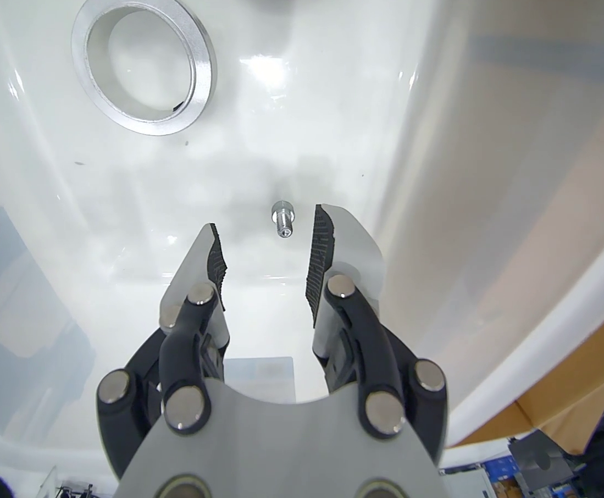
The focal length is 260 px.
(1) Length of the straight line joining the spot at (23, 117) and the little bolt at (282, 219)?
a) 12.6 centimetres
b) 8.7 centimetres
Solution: a) 12.6 centimetres
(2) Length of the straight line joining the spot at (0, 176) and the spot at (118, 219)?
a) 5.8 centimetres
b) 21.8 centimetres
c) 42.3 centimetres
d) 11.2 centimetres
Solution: a) 5.8 centimetres
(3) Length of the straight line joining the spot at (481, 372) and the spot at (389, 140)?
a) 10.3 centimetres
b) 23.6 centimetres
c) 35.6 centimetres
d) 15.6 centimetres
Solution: a) 10.3 centimetres
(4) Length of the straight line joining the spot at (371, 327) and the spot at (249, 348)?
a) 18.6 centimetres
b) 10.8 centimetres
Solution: a) 18.6 centimetres
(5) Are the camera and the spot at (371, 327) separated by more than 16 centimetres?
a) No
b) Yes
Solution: a) No
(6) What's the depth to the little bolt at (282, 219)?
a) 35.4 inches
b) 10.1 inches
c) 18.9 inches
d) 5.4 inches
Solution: d) 5.4 inches
